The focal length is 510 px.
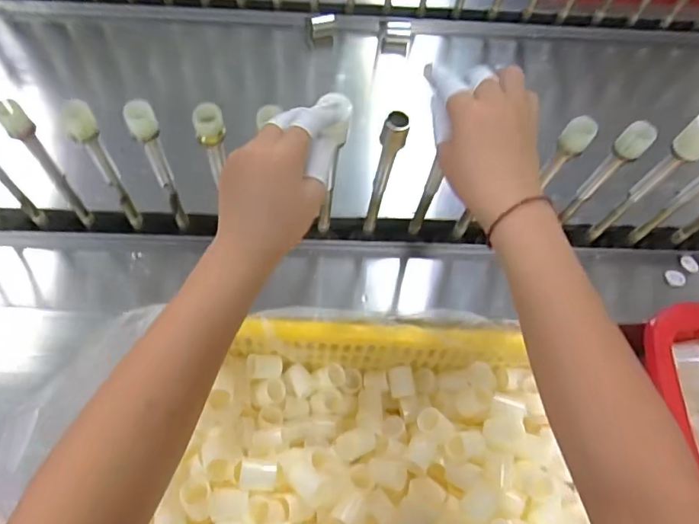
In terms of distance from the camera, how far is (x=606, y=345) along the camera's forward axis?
327 mm

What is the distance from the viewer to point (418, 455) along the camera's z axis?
52.9 centimetres

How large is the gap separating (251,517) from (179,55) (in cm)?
64.7

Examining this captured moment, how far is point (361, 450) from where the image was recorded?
0.53 meters

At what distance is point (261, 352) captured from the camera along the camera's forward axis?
56.4 cm

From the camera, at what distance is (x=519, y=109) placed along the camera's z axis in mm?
378

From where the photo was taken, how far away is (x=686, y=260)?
1.980 feet

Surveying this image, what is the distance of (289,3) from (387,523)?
0.65 metres

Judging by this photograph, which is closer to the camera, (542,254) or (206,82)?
(542,254)

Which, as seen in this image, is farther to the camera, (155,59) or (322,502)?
(155,59)

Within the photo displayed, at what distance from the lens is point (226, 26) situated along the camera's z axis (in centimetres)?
72.5

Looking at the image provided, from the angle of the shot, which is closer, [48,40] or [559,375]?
[559,375]

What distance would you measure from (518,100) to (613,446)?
243 millimetres

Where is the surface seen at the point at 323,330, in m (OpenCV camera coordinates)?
(-0.028, 0.071, 0.530)

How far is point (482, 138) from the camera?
1.212 feet

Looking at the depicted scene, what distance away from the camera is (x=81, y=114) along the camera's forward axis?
2.851 feet

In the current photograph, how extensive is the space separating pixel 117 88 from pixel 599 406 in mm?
826

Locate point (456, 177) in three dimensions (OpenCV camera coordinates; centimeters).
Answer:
(7.9, -6.2, 38.2)

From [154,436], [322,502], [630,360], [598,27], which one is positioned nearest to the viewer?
[154,436]

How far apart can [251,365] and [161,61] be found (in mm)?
509

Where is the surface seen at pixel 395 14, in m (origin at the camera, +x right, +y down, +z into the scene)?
(0.063, -0.348, 0.723)

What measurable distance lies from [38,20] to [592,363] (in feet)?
2.69

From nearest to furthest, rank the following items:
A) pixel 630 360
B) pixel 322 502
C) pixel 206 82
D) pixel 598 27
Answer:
pixel 630 360 → pixel 322 502 → pixel 598 27 → pixel 206 82
